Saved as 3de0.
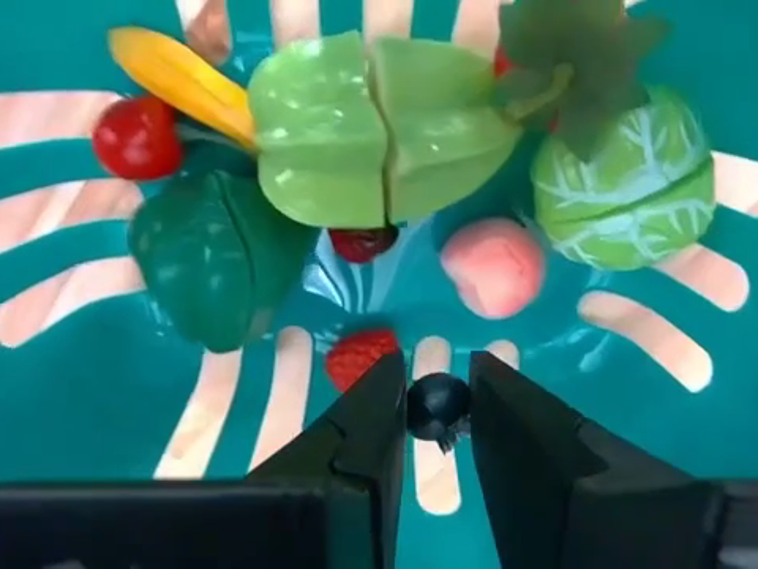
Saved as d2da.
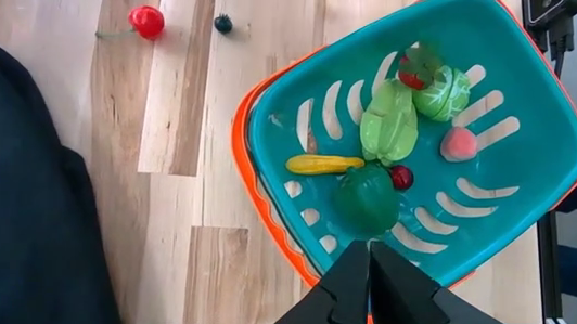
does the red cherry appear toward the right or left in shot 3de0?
left
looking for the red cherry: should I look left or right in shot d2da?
right
